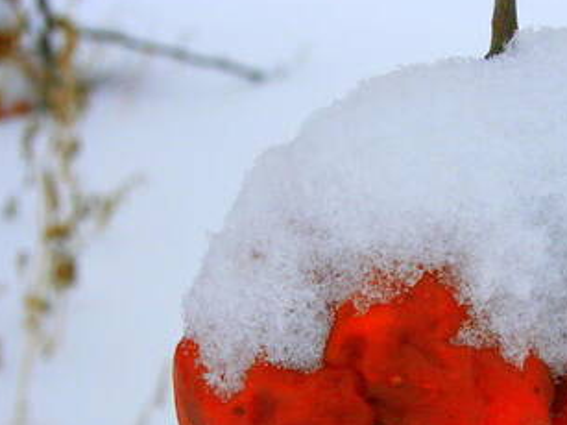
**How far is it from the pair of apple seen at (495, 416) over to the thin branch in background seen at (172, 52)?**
approx. 27.9 in

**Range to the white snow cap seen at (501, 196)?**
approx. 11.4 in

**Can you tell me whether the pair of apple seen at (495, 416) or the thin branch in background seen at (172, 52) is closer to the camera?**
the pair of apple

